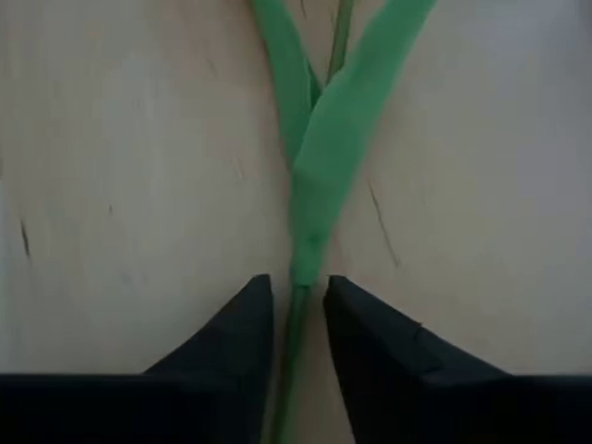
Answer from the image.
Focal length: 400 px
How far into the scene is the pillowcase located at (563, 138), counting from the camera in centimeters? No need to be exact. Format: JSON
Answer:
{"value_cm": null}
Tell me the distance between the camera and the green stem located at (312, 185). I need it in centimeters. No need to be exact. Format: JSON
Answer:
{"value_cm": 11}
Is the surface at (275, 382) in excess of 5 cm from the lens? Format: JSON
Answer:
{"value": true}
